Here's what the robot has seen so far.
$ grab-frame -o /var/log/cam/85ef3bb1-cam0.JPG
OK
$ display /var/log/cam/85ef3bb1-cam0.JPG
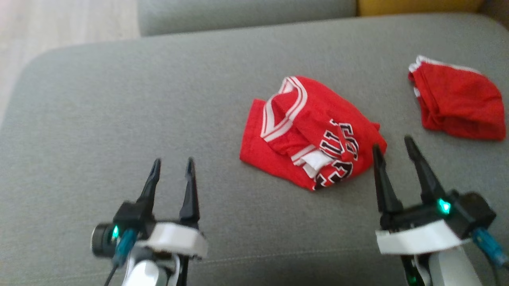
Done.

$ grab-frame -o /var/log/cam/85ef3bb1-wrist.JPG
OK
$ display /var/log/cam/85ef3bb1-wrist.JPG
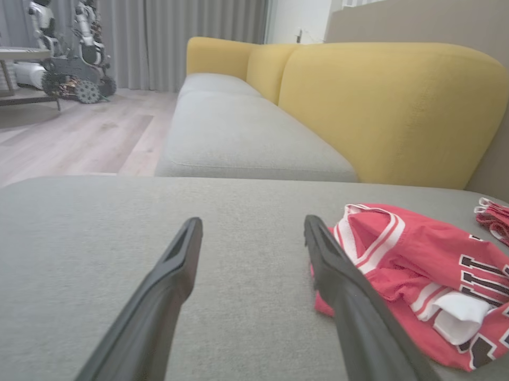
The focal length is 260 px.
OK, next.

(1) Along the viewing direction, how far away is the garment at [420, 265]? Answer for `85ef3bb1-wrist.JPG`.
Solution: 10.3 in
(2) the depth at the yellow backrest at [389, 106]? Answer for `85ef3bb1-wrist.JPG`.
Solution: 27.8 in
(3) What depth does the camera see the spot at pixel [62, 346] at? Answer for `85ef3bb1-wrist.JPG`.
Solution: 7.5 in
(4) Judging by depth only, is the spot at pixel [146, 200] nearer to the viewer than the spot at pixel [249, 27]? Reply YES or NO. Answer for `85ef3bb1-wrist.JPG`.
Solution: YES
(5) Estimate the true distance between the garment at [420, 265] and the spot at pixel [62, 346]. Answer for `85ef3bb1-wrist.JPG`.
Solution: 13.1 in
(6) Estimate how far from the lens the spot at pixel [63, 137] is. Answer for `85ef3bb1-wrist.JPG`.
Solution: 61.8 in
